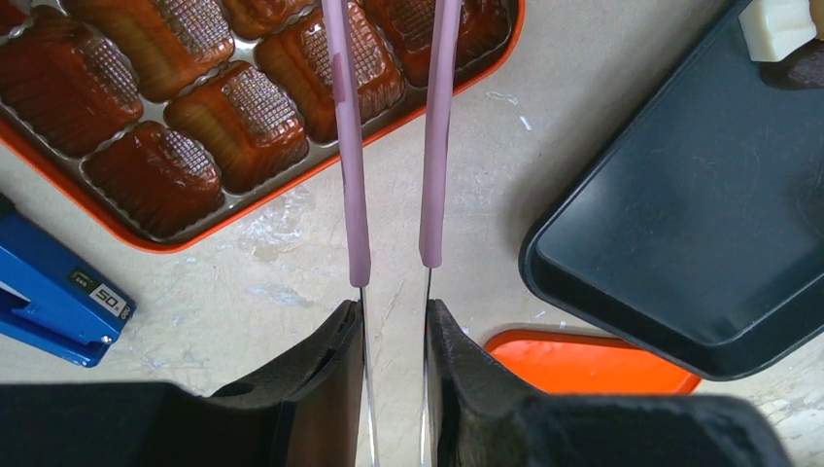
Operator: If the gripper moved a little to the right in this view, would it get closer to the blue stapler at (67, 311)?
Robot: no
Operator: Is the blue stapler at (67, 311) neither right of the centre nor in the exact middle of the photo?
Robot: yes
